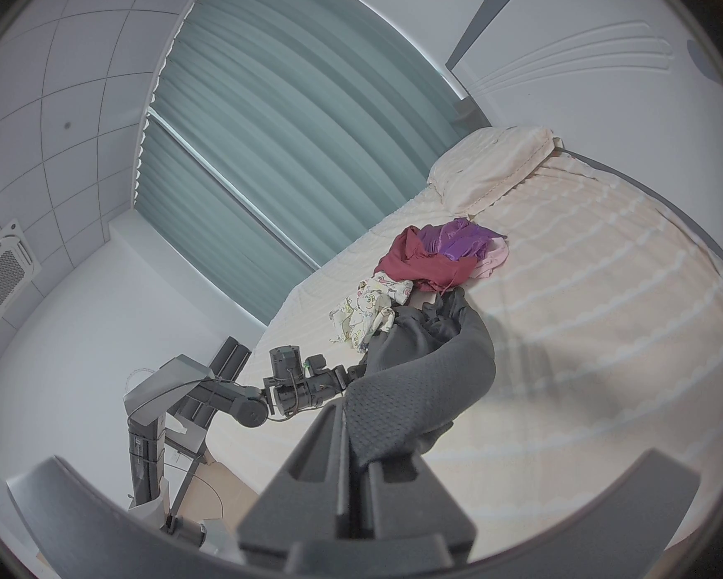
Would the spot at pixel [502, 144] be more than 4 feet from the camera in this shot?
No.
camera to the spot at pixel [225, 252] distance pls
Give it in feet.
7.4 feet.
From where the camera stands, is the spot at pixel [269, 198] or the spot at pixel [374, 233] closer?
The spot at pixel [374, 233].
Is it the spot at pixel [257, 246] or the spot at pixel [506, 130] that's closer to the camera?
The spot at pixel [506, 130].
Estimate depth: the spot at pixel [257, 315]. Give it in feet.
9.7 feet.
